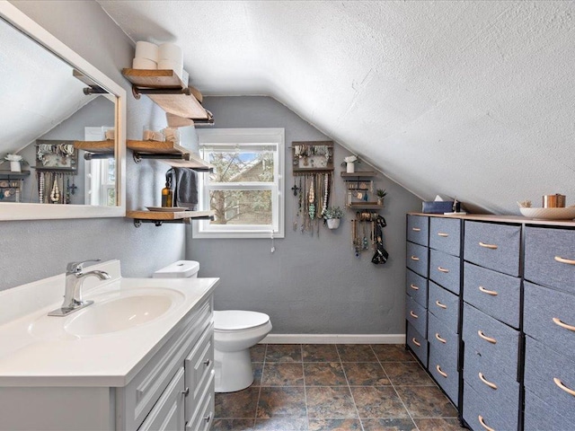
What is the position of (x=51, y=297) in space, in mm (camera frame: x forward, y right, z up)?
(1124, -910, -317)

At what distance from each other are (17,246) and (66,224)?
0.23 m

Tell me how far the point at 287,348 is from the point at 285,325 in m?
0.20

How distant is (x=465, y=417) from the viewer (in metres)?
1.62

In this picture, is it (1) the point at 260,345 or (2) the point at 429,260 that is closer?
(2) the point at 429,260

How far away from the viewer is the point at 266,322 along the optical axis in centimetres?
201

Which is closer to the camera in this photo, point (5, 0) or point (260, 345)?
point (5, 0)

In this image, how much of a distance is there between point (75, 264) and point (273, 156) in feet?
6.11

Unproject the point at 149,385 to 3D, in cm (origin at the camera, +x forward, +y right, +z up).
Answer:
(84, -40, -49)

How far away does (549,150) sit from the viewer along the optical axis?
1.07 m

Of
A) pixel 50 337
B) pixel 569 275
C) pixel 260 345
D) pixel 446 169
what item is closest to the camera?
pixel 50 337

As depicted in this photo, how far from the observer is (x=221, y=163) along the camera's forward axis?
2719 mm

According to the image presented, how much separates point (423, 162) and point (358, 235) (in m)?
0.96

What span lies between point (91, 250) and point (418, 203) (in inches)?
96.1

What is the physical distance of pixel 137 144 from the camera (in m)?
1.63

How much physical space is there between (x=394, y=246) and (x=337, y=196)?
2.25 ft

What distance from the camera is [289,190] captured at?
103 inches

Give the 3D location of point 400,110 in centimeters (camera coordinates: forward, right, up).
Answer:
(148, 57, 53)

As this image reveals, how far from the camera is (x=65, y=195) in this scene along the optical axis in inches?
46.6

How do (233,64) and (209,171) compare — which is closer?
(233,64)

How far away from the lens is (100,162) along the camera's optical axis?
139 centimetres

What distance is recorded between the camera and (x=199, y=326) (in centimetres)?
133

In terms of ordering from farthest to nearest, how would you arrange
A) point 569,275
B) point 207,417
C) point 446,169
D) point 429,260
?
point 429,260, point 446,169, point 207,417, point 569,275
